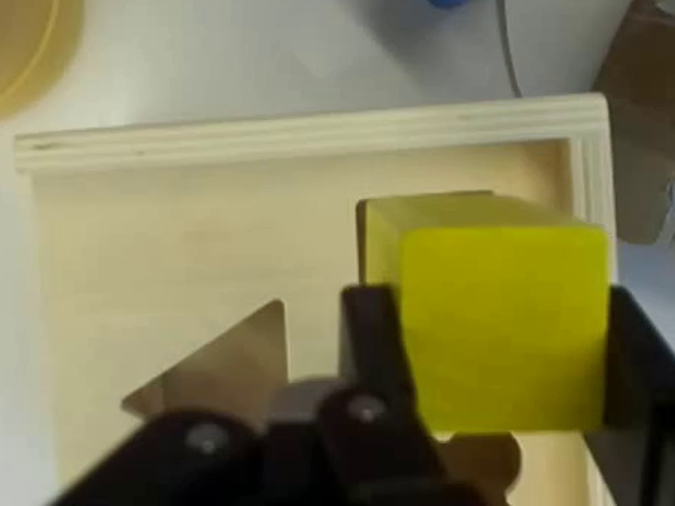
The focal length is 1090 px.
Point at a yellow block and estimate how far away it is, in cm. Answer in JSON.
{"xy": [490, 261], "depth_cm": 15.3}
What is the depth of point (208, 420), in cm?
12.1
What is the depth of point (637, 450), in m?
0.139
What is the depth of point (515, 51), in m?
0.386
